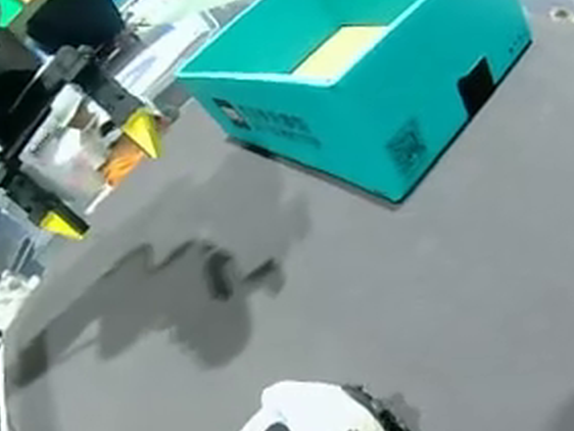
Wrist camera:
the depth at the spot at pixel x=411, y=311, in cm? ~31.9 centimeters.
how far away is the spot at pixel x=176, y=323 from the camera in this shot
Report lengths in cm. ~46.8 centimeters.
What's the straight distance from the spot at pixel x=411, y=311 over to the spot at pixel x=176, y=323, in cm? ~27.2 centimeters.
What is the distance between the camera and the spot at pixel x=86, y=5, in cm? ~517.7 centimeters.
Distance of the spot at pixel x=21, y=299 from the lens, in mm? ~1660 millimeters.
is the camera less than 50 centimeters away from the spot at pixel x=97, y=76 Yes.
